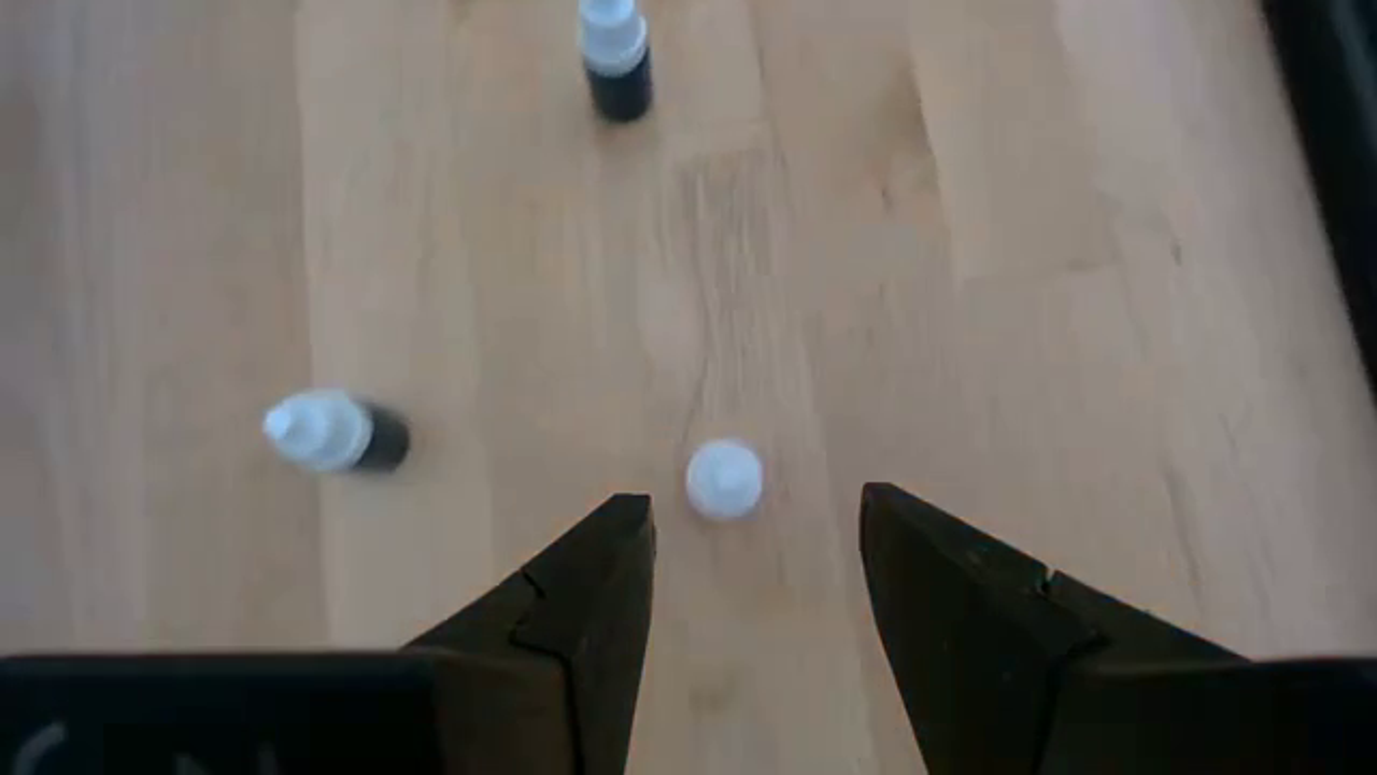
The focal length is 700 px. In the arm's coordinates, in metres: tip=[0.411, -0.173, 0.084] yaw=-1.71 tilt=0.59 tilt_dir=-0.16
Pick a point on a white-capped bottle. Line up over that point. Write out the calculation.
White-capped bottle: at (726, 478)
Going straight down, the gripper lands at: (729, 531)
Offset right in the image ≈ -0.003 m
Offset up in the image ≈ 0.011 m
Image right, in the arm's axes = (cos(yaw), sin(yaw)) = (cos(-1.71), sin(-1.71)) = (-0.139, -0.990)
Image up, in the arm's axes = (-sin(yaw), cos(yaw)) = (0.990, -0.139)
Move = offset right × image right + offset up × image up = -0.003 × (-0.139, -0.990) + 0.011 × (0.990, -0.139) = (0.011, 0.001) m
Target = tip + move = (0.411, -0.173) + (0.011, 0.001) = (0.422, -0.172) m
Distance to move = √(0.011² + 0.001²) = 0.011 m
Already lined up (within 0.02 m)? 0.011 < 0.02, so yes
